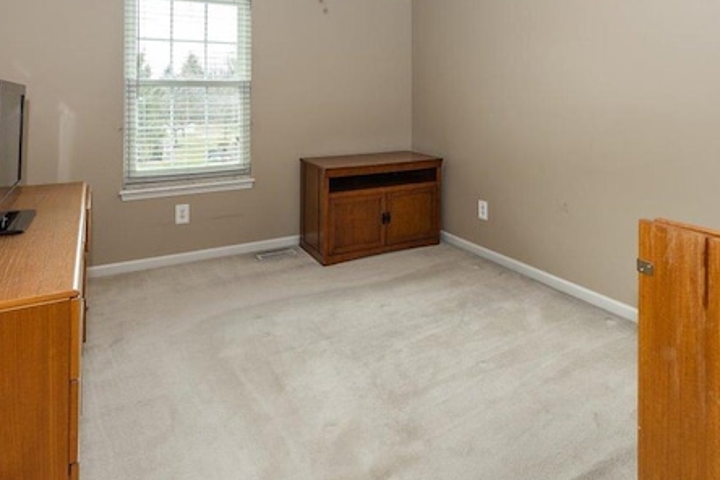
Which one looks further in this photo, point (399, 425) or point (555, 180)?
point (555, 180)

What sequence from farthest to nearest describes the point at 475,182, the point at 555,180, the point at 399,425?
1. the point at 475,182
2. the point at 555,180
3. the point at 399,425

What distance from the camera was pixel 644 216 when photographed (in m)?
2.91

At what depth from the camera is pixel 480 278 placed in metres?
3.60

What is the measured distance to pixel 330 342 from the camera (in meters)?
2.62

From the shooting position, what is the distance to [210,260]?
3.84m

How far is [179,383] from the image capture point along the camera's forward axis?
2204 millimetres

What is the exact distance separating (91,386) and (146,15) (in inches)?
94.9

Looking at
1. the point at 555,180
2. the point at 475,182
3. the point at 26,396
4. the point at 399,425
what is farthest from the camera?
the point at 475,182

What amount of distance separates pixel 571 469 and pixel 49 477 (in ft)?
4.99

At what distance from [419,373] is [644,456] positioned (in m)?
1.23

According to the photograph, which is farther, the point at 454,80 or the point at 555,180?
the point at 454,80

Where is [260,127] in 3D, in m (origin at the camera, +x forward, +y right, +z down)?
(3.90, -0.73, -0.82)

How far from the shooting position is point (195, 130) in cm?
367

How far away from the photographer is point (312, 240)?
4000 millimetres

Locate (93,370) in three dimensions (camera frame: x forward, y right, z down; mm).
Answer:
(2265, -1170, 572)

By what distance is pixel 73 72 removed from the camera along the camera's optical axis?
322cm

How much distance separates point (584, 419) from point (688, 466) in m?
1.00

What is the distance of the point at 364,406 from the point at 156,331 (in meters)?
1.23

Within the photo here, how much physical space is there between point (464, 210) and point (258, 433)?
8.87ft

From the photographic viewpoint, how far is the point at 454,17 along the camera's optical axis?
4.00 m

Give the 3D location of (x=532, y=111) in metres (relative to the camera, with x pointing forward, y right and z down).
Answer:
(3.47, 1.07, -0.80)

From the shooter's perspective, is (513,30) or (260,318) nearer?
(260,318)
